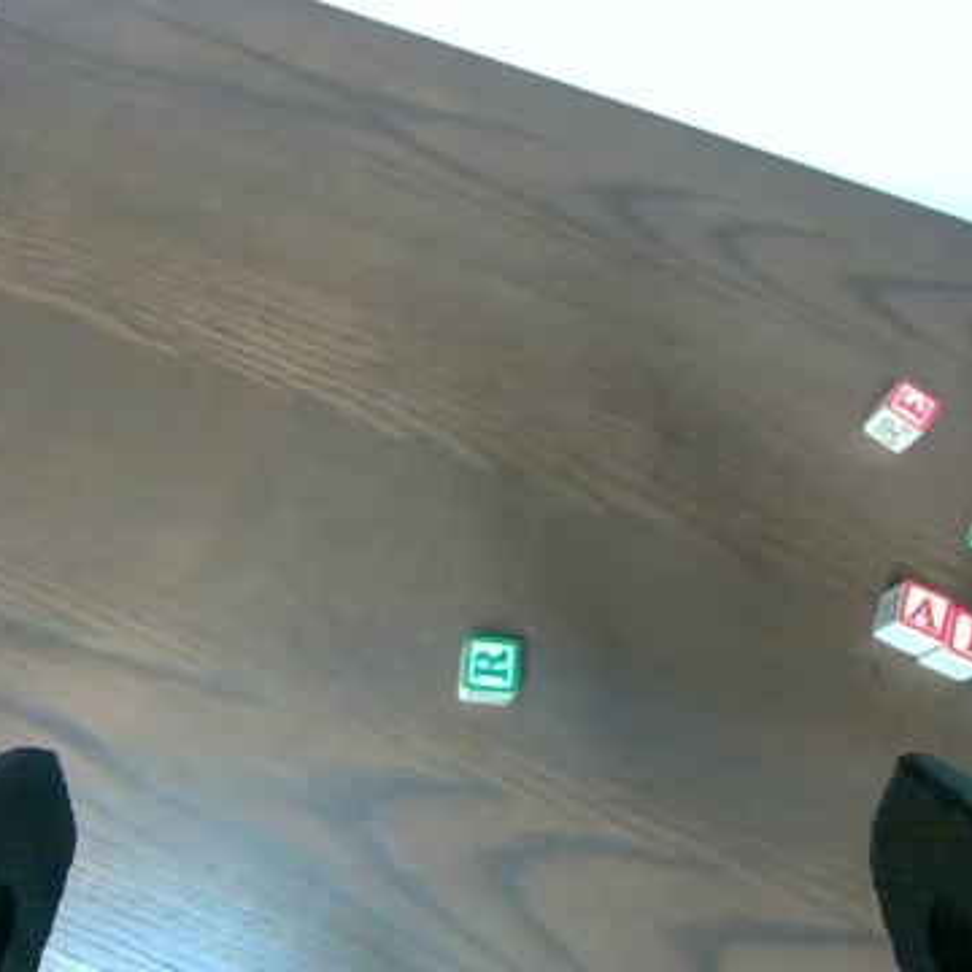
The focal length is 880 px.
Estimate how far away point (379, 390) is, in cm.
57.3
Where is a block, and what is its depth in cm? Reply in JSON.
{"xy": [492, 665], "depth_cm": 47.4}
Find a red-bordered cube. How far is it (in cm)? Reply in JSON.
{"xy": [965, 657], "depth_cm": 50.2}
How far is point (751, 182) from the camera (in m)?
0.68
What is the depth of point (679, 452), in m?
0.57
